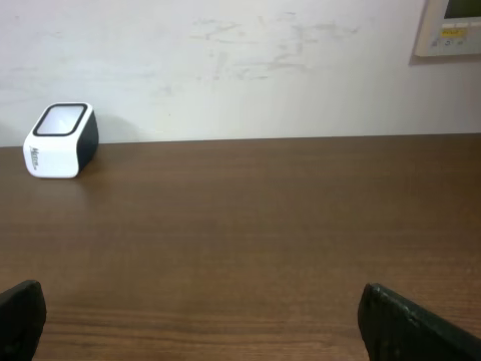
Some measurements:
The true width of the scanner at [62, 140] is 12 centimeters.
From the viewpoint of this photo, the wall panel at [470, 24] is 53 centimeters away.
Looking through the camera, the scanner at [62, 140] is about 50 centimeters away.
